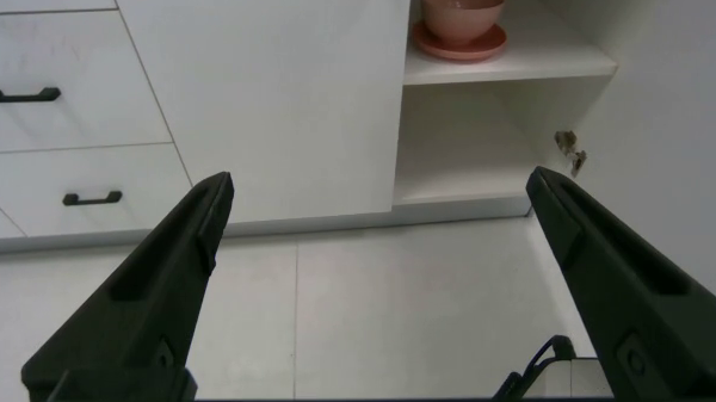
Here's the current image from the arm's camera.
Calculate the distance from the surface at 375,90 to the floor @ 369,298. (Unit: mm)

about 414 millimetres

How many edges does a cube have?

12 edges

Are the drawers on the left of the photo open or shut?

They are shut.

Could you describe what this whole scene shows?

The camera looks between two dark gripper fingers at a row of white cabinets standing on a pale floor. There are drawers with black handles on the left, and on the right an open cabinet shows a reddish-pink bowl on a matching saucer. The shelf below the bowl looks empty.

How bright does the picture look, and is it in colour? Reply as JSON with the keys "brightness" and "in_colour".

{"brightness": "dim", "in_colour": true}

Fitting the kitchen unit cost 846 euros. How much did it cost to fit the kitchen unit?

846 euros

